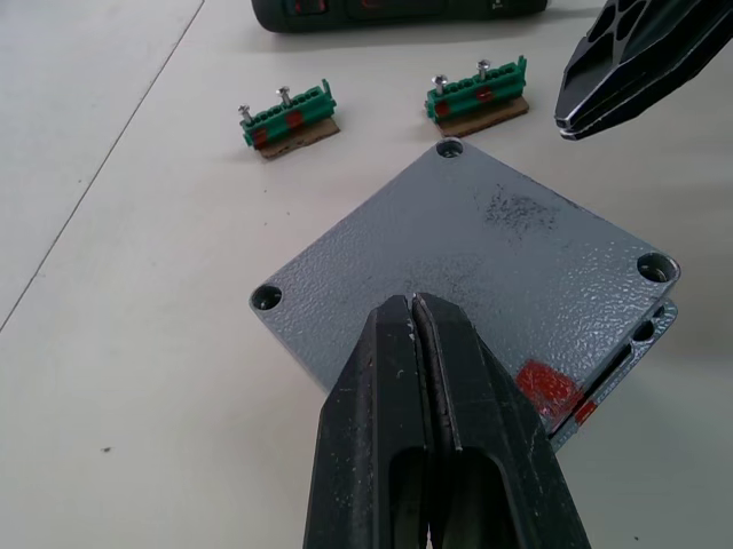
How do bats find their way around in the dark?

Many bats use echolocation, making high-pitched calls and listening for the echoes.

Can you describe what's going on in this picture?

A dark gripper reaches over a pale surface towards a squarish metal plate or case with holes at its corners and a patch of red. Behind it sit two small connector-like parts with screws sticking up, each on a bit of brown material. Another dark pointed tool comes in from the upper right, and part of a black object shows at the top edge.

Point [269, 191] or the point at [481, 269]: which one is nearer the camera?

the point at [481, 269]

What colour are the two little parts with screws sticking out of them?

Mostly green

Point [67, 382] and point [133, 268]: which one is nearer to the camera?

point [67, 382]

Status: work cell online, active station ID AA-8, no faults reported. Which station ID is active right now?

AA-8

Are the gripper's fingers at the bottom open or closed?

Closed, or very nearly

